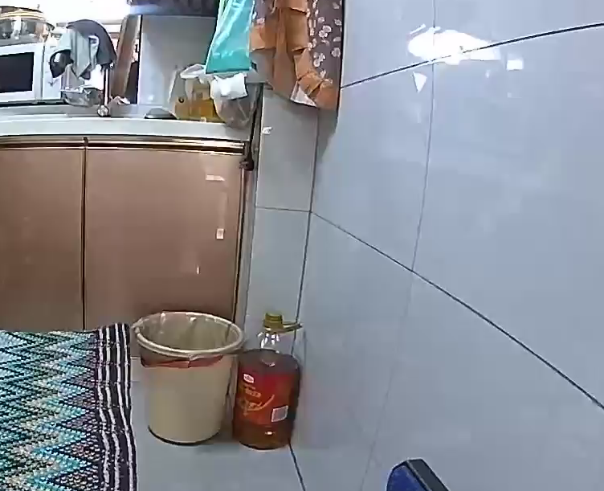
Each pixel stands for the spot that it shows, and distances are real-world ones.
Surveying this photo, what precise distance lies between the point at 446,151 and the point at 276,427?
0.881 metres

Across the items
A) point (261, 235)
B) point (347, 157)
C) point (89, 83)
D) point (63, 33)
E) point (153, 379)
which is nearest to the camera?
point (347, 157)

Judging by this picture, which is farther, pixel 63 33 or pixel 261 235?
pixel 63 33

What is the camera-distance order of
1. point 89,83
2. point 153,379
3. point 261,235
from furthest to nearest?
point 89,83
point 261,235
point 153,379

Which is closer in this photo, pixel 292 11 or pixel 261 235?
pixel 292 11

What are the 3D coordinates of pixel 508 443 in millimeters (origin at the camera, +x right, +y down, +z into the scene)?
(219, 185, 445)

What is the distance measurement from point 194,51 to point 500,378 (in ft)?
5.710

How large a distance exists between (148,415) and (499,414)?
99.9 cm

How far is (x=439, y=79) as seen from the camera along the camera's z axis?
0.641 metres

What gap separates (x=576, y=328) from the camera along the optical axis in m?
0.380

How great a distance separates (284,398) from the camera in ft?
3.991

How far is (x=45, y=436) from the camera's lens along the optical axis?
0.393 metres

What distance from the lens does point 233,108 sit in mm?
1244

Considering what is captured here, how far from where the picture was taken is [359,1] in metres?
0.933

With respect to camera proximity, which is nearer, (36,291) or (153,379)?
(153,379)

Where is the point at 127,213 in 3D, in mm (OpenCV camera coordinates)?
(-490, -99, 1347)

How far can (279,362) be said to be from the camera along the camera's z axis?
122.1 cm

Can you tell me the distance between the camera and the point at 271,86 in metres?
1.157

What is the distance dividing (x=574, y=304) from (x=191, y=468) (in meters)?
0.994

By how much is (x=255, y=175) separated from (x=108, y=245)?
47.3 centimetres

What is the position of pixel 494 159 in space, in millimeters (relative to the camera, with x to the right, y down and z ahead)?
(218, -100, 521)

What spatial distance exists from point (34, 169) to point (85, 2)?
3.176 ft

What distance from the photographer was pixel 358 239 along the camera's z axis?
3.073 ft
